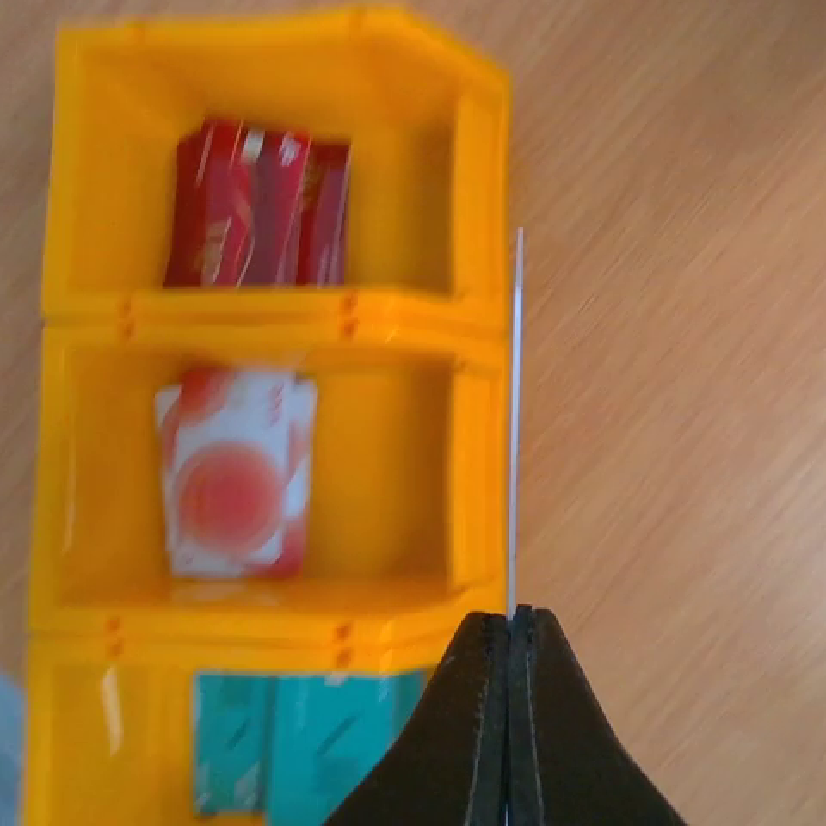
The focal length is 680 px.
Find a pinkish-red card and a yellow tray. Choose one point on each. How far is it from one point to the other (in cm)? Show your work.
Pinkish-red card: pixel (236, 474), depth ≈ 30.8 cm
Yellow tray: pixel (477, 345), depth ≈ 28.1 cm
Gap in the image plane ≈ 12.5 cm
Depth gap = 30.8 − 28.1 = 2.7 cm
Total distance = √(gap in the image plane² + depth gap²) = √(12.5² + 2.7²) = 12.8 cm
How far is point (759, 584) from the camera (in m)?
0.311
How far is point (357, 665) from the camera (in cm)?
24.3
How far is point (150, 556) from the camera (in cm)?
30.7
